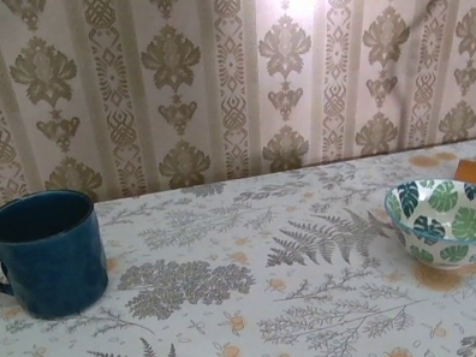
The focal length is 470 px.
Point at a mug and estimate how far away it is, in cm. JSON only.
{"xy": [47, 253], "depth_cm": 37.0}
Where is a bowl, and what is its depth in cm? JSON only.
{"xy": [452, 220], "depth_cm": 49.2}
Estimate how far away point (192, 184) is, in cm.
63.9
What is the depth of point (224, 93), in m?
0.584
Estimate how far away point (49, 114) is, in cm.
53.8
